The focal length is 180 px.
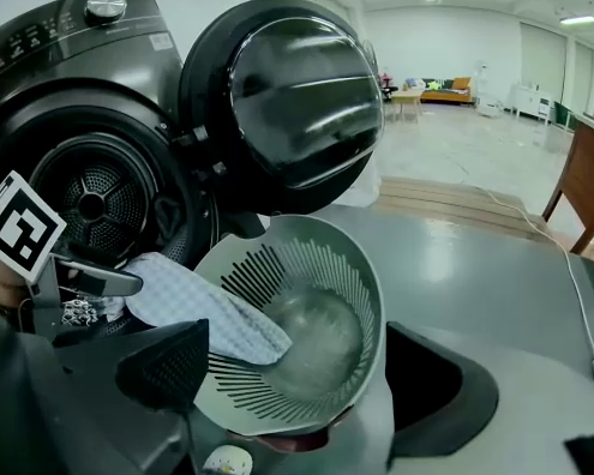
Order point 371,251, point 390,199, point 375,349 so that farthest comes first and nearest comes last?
point 390,199
point 371,251
point 375,349

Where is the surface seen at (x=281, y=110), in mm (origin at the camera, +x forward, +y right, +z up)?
(257, -25, 205)

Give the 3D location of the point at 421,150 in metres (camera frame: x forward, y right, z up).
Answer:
(1.642, 1.370, 0.956)

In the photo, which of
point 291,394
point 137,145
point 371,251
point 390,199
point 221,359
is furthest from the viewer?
point 390,199

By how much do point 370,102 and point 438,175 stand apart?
1.39 m

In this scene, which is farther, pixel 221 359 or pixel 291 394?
pixel 291 394

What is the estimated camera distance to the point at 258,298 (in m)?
0.47

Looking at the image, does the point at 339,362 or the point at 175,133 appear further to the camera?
the point at 339,362

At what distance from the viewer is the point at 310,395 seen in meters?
0.34

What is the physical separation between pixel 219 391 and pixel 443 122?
12.731 feet

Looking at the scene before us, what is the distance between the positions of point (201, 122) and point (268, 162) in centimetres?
12.5

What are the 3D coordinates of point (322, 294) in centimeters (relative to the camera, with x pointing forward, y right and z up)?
(50.2, 7.2, -16.4)

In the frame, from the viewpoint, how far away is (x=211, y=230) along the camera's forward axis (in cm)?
36.4

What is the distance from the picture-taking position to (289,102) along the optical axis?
10.13 inches

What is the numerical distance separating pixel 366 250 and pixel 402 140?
84.59 inches

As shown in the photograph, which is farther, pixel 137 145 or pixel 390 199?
pixel 390 199

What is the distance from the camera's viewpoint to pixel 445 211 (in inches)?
28.55

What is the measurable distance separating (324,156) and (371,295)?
26.1 centimetres

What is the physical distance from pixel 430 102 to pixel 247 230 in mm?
5777

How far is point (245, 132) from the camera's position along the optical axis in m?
0.24

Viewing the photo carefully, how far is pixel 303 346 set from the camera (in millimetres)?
445

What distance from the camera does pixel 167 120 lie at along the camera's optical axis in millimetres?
234

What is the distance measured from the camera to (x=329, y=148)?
12.86 inches
